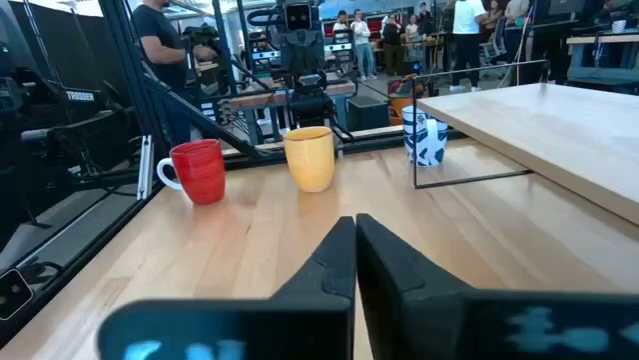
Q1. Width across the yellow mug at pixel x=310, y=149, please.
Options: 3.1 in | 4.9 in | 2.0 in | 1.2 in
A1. 3.1 in

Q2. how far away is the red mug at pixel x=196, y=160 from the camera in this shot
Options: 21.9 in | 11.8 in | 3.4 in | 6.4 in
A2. 21.9 in

